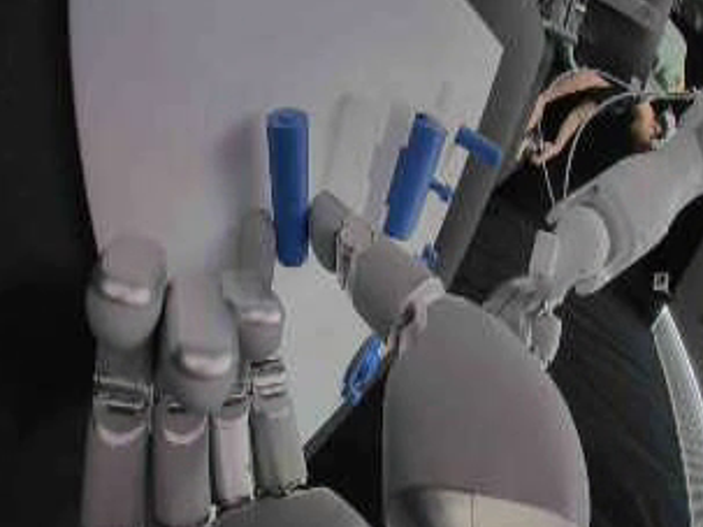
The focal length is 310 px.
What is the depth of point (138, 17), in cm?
5.9
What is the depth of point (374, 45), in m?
0.127
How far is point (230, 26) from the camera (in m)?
0.079
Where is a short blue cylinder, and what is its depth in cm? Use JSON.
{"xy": [286, 128], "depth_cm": 9.3}
